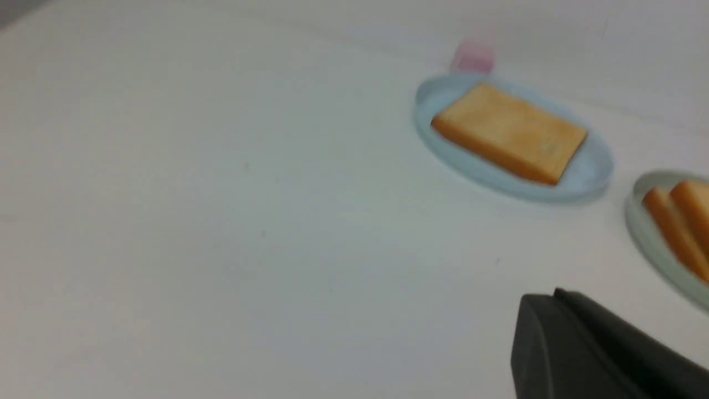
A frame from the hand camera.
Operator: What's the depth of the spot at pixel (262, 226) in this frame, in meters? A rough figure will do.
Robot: 0.29 m.
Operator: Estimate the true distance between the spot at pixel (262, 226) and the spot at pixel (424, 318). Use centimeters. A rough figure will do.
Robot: 11 cm.
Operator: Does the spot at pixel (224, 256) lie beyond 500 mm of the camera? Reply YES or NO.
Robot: NO.
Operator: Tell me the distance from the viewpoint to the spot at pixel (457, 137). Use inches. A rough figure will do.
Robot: 16 in.
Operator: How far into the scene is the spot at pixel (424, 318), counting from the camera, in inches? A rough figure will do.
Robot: 11 in.
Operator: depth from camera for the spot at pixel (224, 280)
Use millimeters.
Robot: 257 mm.
